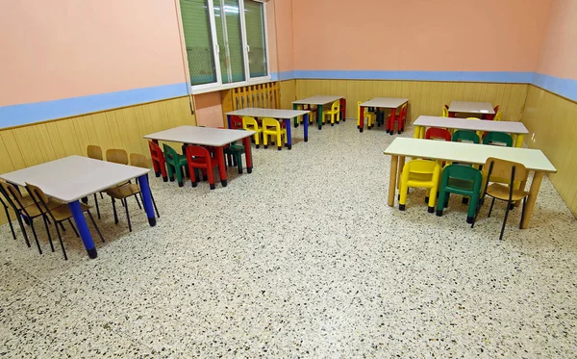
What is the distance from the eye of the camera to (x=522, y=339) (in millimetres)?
1979

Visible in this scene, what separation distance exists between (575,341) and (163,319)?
260 cm

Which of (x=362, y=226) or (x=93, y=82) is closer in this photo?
(x=362, y=226)

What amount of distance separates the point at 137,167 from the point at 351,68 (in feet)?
20.2

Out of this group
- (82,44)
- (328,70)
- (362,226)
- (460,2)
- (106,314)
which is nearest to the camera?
(106,314)

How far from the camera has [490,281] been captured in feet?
8.07

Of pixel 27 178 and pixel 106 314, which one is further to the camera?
pixel 27 178

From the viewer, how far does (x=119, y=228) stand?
3408 millimetres

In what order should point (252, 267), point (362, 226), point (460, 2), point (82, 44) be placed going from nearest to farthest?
1. point (252, 267)
2. point (362, 226)
3. point (82, 44)
4. point (460, 2)

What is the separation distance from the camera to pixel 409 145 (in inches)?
142

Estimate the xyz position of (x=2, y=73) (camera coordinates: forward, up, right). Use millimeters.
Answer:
(3350, 1089, -2946)

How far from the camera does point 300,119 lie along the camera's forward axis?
8.07 meters

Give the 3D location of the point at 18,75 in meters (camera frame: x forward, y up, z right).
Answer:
(3.47, 1.11, -2.88)

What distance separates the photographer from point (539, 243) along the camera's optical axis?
9.52ft

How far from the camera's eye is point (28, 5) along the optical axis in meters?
3.46

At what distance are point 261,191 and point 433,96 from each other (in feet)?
16.8

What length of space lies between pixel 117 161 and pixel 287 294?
261cm

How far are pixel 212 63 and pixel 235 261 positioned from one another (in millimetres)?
4542

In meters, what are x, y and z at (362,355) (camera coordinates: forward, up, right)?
(1.92, -1.04, 0.43)

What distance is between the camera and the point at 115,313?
2.29 m

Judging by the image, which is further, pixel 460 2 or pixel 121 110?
pixel 460 2

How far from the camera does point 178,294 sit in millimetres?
2457

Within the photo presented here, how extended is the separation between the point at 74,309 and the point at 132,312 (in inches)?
17.4
